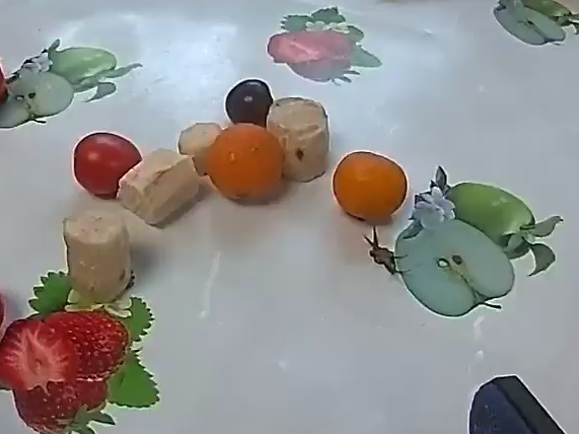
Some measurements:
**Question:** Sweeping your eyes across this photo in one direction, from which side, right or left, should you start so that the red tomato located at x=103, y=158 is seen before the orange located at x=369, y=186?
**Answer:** left

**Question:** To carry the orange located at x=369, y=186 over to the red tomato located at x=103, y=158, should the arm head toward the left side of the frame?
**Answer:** yes

